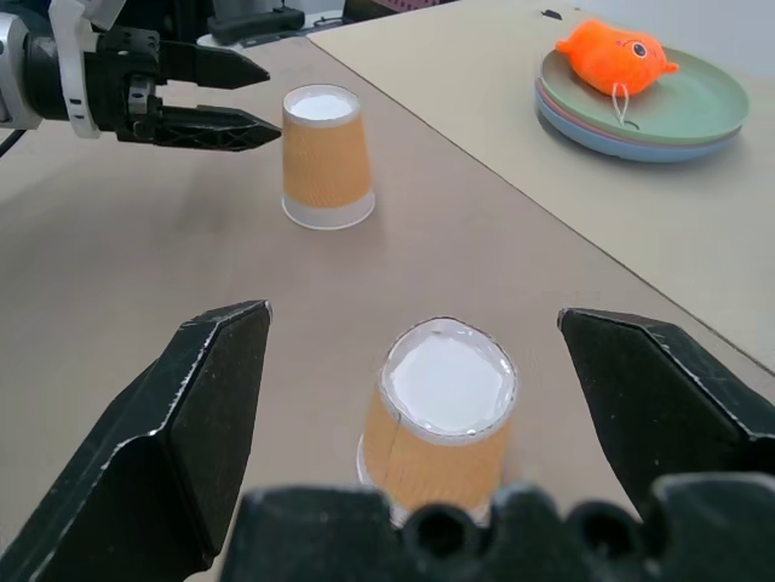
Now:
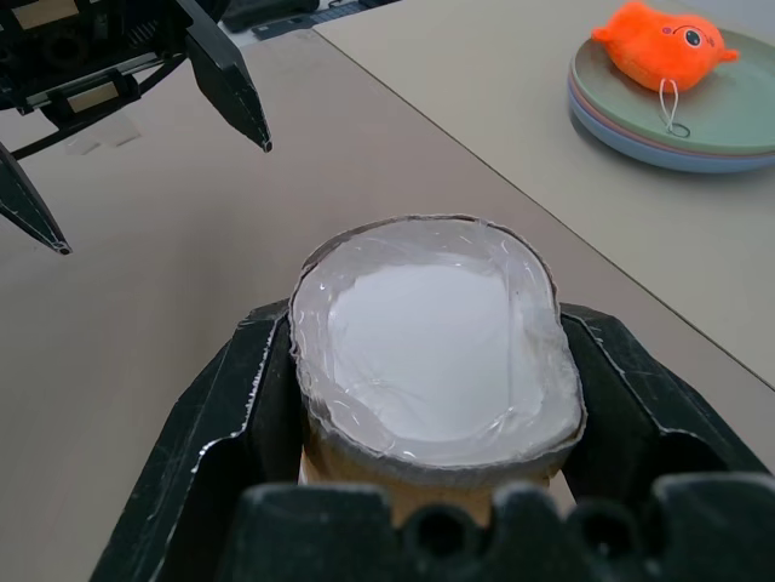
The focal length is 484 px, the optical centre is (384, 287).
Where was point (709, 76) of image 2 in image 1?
[654, 85]
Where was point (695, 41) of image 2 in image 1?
[641, 53]
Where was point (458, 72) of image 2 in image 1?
[439, 77]
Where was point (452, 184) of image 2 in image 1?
[436, 168]
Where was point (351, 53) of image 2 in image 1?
[342, 59]
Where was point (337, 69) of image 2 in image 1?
[329, 72]
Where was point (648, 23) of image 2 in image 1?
[603, 37]
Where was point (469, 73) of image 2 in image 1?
[449, 78]
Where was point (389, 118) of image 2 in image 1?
[378, 113]
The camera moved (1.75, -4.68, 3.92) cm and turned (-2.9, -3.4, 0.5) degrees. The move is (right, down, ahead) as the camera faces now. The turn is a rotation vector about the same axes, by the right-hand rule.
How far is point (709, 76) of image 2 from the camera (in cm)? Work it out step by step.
Match in image 1: (654, 85)
Lens distortion: small
With the camera's turn undone = (654, 85) rotated by (2.9, 3.4, -0.5) degrees = (698, 45)
Disparity in y = 45 - 76 = -31 px
Pixels from centre = 45 - 287 = -242 px
Depth = (focal length * move down - pixels from centre * move ahead) / disparity = (484 * (-4.68) - (-242) * 3.92) / (-31) = (-2265.12 - (-948.64)) / (-31) = -1316.48 / (-31) = 42.5 cm
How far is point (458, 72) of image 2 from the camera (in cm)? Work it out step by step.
Match in image 1: (439, 77)
Lens distortion: small
With the camera's turn undone = (439, 77) rotated by (2.9, 3.4, -0.5) degrees = (468, 45)
Disparity in y = 45 - 72 = -27 px
Pixels from centre = 45 - 287 = -242 px
Depth = (focal length * move down - pixels from centre * move ahead) / disparity = (484 * (-4.68) - (-242) * 3.92) / (-27) = (-2265.12 - (-948.64)) / (-27) = -1316.48 / (-27) = 48.8 cm
